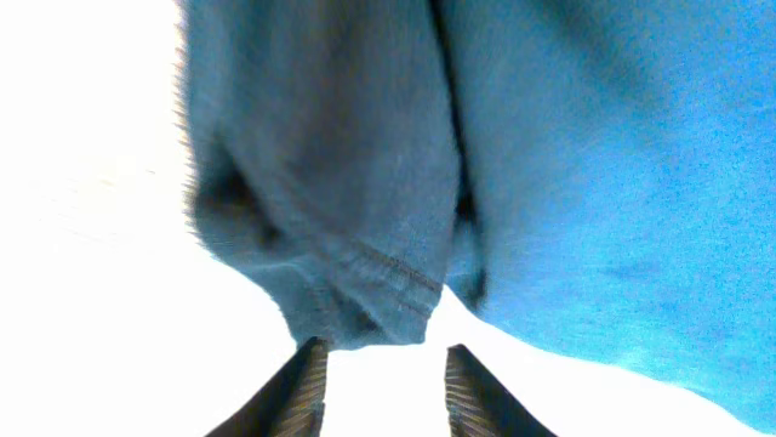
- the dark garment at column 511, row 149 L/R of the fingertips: right
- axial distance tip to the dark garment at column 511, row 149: 3.3 cm
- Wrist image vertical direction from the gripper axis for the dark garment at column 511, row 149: up
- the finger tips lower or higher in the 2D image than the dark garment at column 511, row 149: lower
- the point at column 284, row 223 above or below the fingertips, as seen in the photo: above
